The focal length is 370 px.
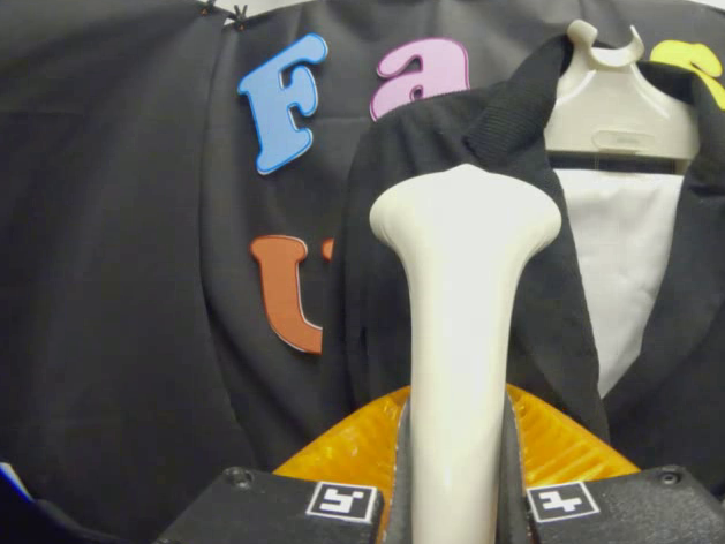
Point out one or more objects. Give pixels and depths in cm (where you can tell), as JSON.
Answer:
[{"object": "cream garment steamer", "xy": [458, 362], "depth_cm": 11.3}, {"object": "white panel", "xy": [624, 270], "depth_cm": 19.4}, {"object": "cream hanger", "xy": [620, 114]}]

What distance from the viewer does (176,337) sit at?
764mm

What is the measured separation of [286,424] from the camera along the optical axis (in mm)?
913

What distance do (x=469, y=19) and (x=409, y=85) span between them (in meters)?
0.240

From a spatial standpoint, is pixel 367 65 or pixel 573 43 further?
pixel 367 65

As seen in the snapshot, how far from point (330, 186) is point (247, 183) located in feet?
0.735

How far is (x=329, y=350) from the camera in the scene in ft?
0.993

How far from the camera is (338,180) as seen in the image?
72.6 centimetres

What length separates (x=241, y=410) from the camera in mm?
899

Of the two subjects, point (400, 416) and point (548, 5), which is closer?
point (400, 416)

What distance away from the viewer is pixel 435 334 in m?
0.120

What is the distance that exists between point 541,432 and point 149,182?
84.6cm

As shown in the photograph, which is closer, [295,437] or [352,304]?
[352,304]

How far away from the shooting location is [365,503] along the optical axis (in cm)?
6.7

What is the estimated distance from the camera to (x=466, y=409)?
10.6cm

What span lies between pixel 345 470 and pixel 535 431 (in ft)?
0.195

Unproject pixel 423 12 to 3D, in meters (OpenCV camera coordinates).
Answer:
(0.090, -0.668, 0.633)

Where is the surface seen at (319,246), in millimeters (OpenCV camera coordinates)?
(-90, -60, 769)
